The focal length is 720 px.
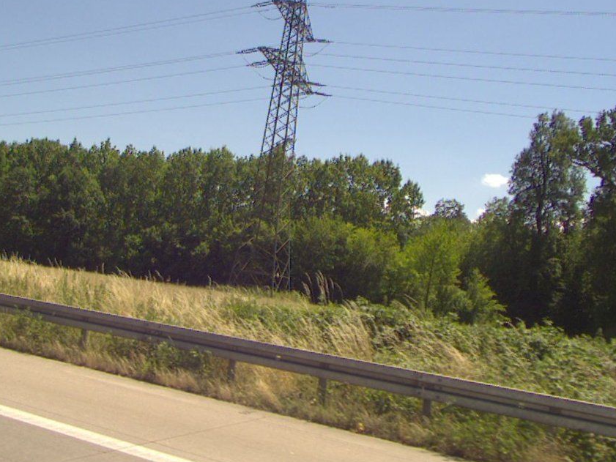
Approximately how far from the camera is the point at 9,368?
8686 millimetres

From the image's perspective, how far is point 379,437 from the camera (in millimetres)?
8264

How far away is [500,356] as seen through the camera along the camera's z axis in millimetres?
11263

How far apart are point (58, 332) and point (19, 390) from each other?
353 centimetres

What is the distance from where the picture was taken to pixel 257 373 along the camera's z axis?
10.2 metres

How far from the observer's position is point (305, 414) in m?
8.72

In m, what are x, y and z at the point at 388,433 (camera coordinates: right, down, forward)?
(0.89, 2.23, 8.34)

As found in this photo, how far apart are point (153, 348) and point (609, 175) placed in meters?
82.6

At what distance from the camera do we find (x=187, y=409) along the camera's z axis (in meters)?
7.95

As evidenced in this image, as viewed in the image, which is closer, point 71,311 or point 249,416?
point 249,416

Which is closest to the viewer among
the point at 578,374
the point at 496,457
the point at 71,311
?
the point at 496,457

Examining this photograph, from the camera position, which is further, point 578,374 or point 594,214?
point 594,214

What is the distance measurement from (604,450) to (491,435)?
110 cm

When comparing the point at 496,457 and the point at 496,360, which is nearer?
the point at 496,457

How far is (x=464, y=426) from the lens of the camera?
798 centimetres

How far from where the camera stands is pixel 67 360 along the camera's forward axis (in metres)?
10.2

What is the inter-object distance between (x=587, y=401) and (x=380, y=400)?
219 cm

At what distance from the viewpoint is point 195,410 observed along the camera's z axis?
7981 millimetres

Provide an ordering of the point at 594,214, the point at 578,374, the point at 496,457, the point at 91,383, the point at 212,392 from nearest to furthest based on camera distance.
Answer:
the point at 496,457 → the point at 91,383 → the point at 212,392 → the point at 578,374 → the point at 594,214

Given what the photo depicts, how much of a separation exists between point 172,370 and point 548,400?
462 centimetres

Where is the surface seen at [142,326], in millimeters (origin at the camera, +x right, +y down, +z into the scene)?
(-2458, 1359, 10409)

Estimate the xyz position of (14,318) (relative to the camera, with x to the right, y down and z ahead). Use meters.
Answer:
(-4.93, 1.41, 11.49)

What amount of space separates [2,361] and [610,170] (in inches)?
3338
